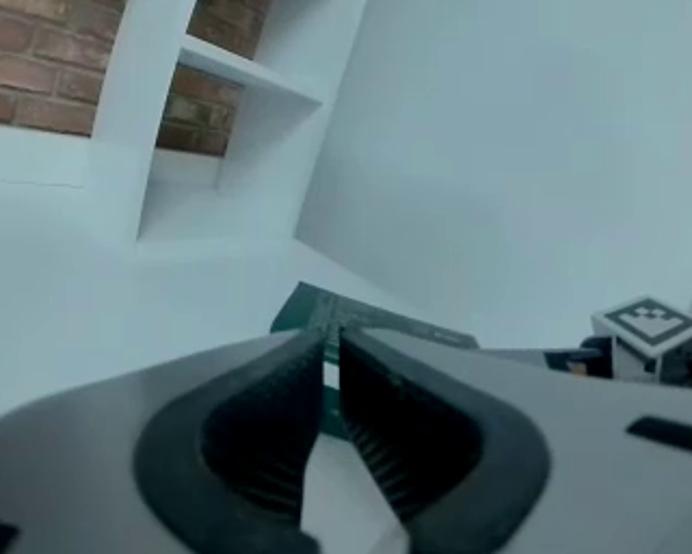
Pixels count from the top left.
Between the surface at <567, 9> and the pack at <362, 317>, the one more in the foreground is the pack at <362, 317>.
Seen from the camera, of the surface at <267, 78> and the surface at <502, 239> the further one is the surface at <502, 239>.
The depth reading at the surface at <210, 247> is 16.4 in.
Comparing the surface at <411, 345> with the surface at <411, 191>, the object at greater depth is the surface at <411, 191>.
